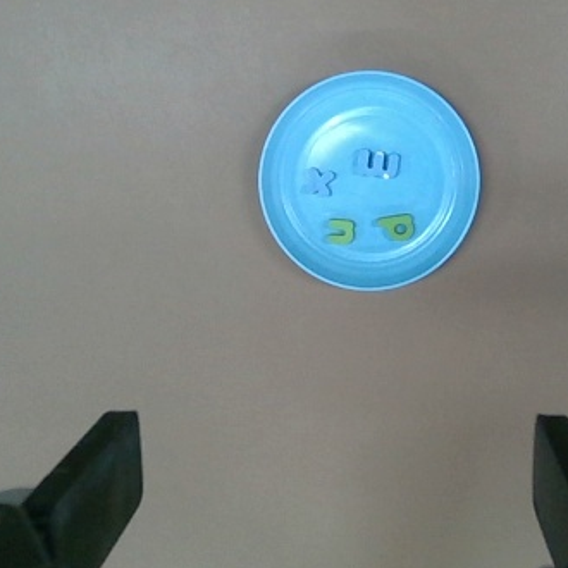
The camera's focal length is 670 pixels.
The width across the blue plate works out to 19.8 centimeters.
The depth of the blue plate is 61.8 centimeters.
